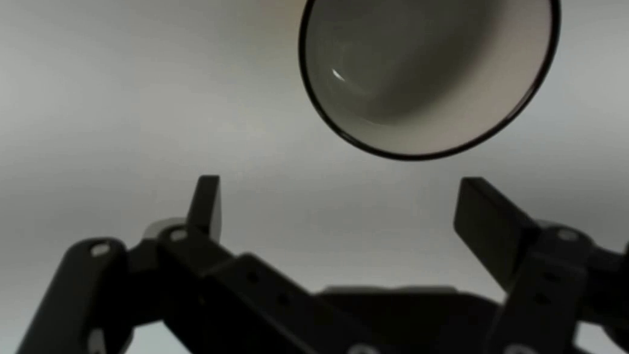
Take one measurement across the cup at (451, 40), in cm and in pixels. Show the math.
True size ~ 9.2 cm
Edge pixels: (299, 40), (557, 40)
Size in the image = 557 - 299 = 258 px
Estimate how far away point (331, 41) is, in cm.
24.6
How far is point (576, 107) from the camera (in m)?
0.252
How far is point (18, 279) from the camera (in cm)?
31.9
